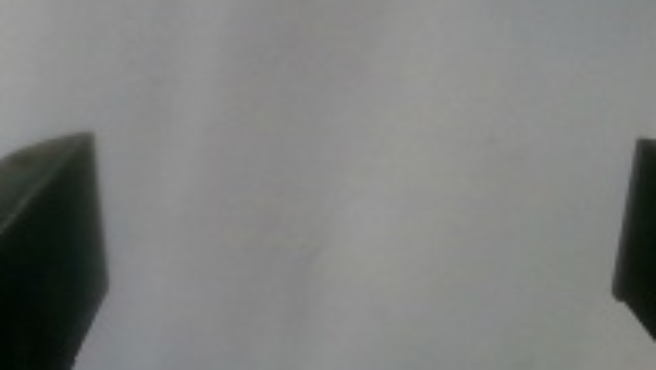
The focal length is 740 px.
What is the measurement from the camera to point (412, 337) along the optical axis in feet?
0.865

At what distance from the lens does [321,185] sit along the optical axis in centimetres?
24.9

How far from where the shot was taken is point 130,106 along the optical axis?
24.2cm

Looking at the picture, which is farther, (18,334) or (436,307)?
(436,307)

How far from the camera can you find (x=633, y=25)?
238mm

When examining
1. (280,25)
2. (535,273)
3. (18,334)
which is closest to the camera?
(18,334)

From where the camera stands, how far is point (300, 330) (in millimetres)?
262

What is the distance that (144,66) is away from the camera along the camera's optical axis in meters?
0.238

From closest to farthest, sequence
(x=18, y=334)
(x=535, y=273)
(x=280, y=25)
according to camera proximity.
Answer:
(x=18, y=334) → (x=280, y=25) → (x=535, y=273)

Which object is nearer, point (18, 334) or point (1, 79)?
point (18, 334)

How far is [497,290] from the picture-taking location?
26.0 cm

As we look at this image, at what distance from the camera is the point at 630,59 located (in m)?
0.241

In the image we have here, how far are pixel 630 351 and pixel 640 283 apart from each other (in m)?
0.185

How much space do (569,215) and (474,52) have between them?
0.065 meters

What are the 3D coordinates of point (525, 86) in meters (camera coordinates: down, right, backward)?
(-0.032, 0.064, -0.242)

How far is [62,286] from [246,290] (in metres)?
0.174

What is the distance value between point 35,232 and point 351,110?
0.172 meters

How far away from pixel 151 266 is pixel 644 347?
0.574ft

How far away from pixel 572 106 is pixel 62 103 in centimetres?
16.8

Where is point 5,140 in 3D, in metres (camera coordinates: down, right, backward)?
(-0.015, -0.110, -0.244)

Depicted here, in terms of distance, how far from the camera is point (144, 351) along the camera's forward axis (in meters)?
0.263

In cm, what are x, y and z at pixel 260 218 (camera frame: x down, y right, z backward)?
(1.1, -2.4, -25.2)
